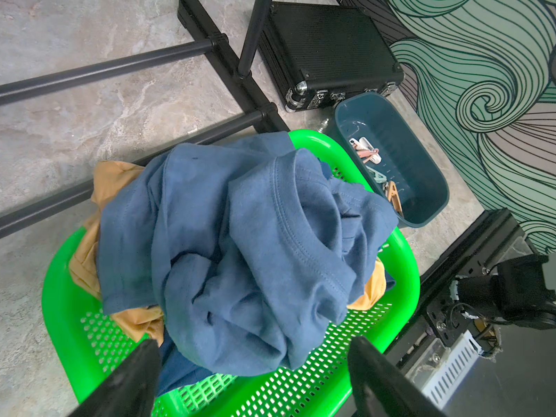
<question>Depth of the black case at (328, 47) from the viewer?</question>
<answer>Around 0.489 meters.</answer>
<question>Need to know how much deeper the point at (423, 328) is than the point at (168, 405).</question>
<answer>Just about 0.175 meters.</answer>
<question>Which one is more in the foreground, the point at (297, 101) or the point at (487, 219)?</question>
<answer>That would be the point at (297, 101).</answer>
<question>Depth to the point at (505, 287), please.</question>
<answer>It's roughly 0.378 meters from the lens.</answer>
<question>I need to know: is the point at (300, 31) nearer the camera than the point at (337, 394) is? Return a boolean.</question>
<answer>False</answer>
<question>From the point at (168, 405), how far is the black case at (328, 47)?</question>
<answer>Somewhere around 0.607 meters.</answer>
<question>Distance of the point at (297, 101) relative to the point at (337, 394)?</question>
<answer>My estimate is 0.420 meters.</answer>
